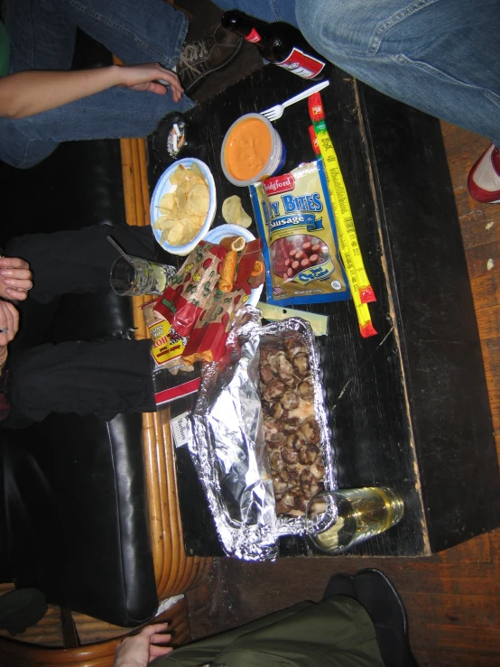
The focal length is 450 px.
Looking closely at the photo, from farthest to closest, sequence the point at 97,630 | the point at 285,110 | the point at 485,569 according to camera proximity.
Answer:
1. the point at 97,630
2. the point at 485,569
3. the point at 285,110

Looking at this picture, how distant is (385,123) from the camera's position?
3.91ft

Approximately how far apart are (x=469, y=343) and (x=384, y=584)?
0.94m

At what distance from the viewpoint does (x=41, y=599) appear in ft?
5.84

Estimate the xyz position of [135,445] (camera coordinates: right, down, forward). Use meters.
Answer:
(-0.41, 0.40, 1.62)

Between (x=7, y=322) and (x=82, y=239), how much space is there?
0.41 m

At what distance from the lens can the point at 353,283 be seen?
1109mm

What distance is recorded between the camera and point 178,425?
4.85 feet

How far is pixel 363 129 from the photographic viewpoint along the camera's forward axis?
44.5 inches

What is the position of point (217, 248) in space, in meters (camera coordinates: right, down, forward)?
(-0.09, -0.24, 1.27)

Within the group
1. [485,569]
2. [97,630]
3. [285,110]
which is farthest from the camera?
[97,630]

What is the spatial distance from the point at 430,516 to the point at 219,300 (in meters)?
0.76

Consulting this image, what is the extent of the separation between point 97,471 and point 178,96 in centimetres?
136

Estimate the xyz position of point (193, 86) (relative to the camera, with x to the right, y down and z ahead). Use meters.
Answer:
(-0.23, -1.00, 1.83)

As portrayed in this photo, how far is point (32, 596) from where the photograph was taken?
69.9 inches

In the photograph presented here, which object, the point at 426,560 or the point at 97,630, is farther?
the point at 97,630

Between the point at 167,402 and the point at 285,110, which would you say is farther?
the point at 167,402

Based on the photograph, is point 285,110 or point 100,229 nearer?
point 285,110

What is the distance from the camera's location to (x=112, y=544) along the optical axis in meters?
1.58

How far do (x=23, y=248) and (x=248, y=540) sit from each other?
1280mm

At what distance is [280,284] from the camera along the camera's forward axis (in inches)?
48.1

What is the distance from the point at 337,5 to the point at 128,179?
109 centimetres

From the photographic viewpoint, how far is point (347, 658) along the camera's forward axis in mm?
1342
